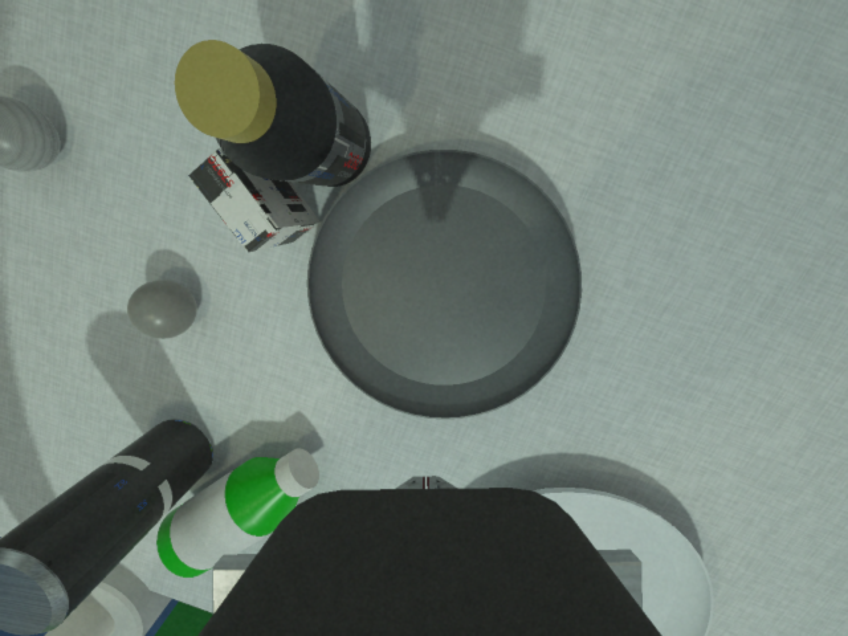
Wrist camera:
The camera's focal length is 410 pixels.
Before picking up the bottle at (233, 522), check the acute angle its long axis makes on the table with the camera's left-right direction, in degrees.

36

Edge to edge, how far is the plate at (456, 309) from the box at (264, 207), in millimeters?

6

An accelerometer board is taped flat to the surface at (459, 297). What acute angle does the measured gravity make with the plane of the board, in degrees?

90

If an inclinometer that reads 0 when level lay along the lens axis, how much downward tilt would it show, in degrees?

74

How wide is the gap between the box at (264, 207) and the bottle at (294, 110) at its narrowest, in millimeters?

9

